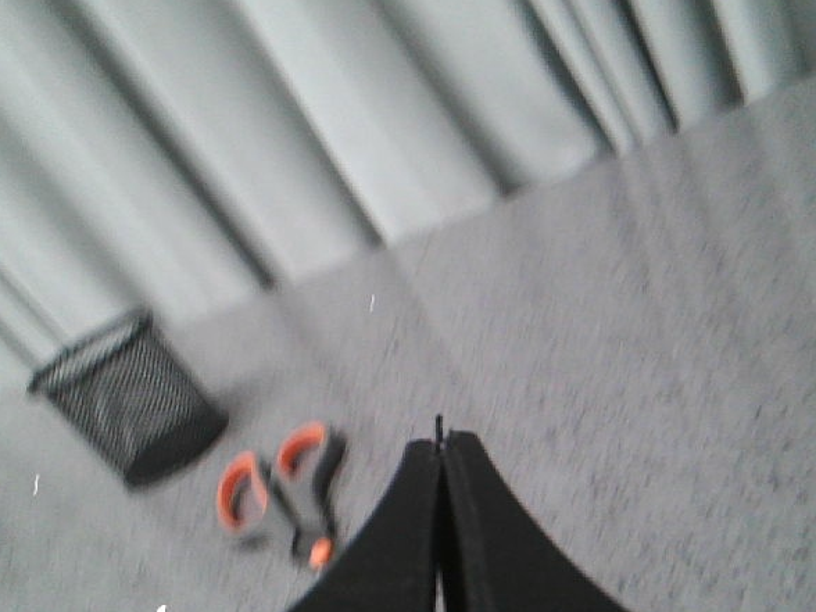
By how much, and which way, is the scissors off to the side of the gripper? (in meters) left: 0.092
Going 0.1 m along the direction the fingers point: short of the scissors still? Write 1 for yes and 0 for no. 1
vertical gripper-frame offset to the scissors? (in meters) down: 0.153
